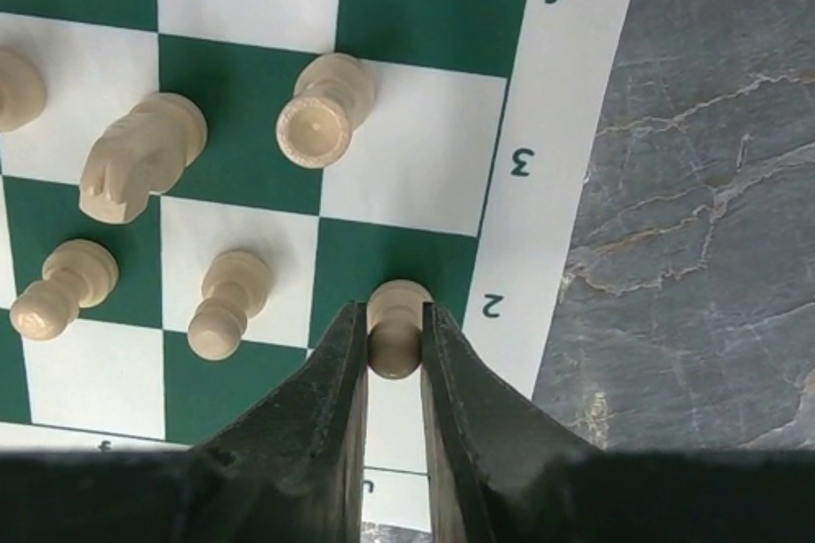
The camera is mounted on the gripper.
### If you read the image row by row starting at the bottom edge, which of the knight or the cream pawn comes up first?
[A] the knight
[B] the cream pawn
B

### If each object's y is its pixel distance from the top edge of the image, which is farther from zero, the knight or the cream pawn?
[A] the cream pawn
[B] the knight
A

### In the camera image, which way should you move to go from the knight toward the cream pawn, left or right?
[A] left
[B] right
B

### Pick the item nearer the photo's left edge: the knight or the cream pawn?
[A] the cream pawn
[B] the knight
B

